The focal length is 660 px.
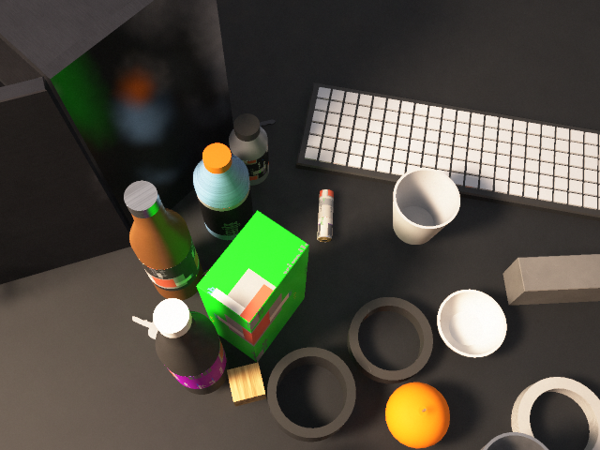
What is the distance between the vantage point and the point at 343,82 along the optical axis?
3.025 ft

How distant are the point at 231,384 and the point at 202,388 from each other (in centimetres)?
3.2

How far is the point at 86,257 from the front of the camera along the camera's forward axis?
0.804 meters

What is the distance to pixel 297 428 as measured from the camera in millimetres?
694

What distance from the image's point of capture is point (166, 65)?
2.044 ft

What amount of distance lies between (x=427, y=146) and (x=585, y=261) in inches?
9.46

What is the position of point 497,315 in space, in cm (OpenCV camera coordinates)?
(23.1, 10.6, 77.3)

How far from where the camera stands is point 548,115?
2.977 feet

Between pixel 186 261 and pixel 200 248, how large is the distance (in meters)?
0.119

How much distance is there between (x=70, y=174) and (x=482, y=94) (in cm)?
56.9

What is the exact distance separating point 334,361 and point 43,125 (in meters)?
0.382

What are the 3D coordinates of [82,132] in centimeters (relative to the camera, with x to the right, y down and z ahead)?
(-19.5, -8.3, 59.2)

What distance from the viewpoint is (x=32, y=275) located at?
2.625 feet

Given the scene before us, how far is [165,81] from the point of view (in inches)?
25.18

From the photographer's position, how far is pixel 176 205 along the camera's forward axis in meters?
0.843

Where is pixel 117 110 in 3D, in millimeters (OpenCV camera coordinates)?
(-168, -106, 611)

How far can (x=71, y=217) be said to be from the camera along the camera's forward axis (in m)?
0.705

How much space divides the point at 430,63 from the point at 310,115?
0.198m
